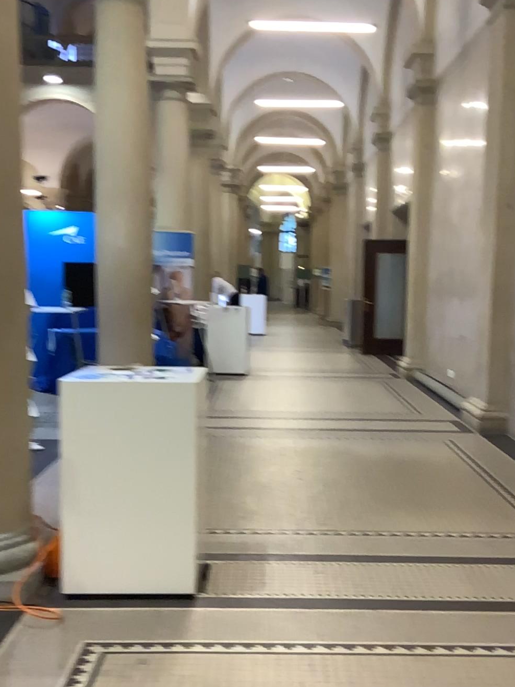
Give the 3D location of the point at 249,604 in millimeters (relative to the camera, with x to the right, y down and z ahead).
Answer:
(-35, 1168, 3683)

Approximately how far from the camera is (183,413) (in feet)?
12.1

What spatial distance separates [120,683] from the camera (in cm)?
295

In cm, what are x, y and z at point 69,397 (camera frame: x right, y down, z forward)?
(-83, 24, 370)

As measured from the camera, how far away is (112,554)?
3.73m

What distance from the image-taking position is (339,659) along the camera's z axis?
10.3 ft

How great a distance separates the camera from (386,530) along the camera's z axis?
4702 mm

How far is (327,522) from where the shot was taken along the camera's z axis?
15.8 feet

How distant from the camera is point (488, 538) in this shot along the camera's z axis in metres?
4.58

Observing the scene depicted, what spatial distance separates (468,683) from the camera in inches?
116

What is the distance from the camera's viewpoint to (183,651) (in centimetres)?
320

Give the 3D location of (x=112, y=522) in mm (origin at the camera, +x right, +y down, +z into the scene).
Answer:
(-648, 802, 3720)
